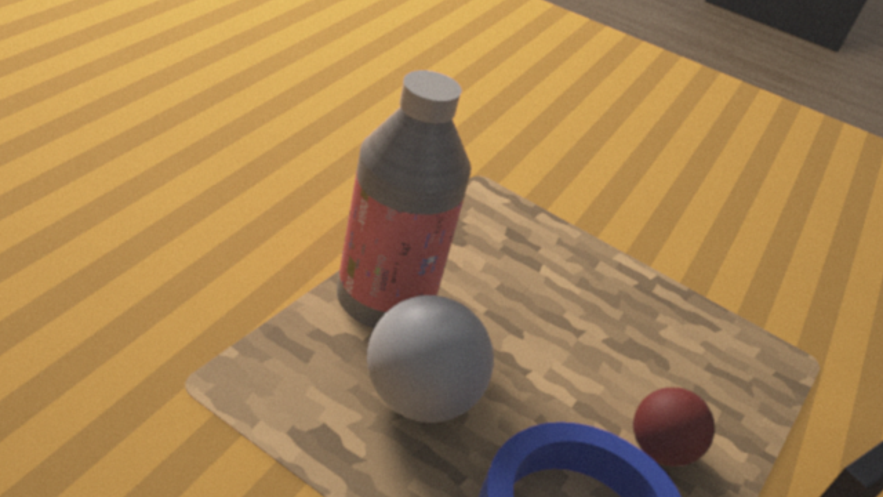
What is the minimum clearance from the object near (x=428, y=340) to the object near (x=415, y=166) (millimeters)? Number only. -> 21
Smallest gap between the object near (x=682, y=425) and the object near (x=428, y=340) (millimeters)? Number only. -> 83
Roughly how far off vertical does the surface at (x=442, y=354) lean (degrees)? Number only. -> 51
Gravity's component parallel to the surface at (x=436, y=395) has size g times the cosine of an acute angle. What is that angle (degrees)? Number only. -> 12
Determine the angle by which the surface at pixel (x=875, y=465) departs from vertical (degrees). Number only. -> 90
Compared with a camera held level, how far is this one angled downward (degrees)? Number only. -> 37
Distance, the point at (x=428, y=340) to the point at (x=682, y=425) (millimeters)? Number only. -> 142
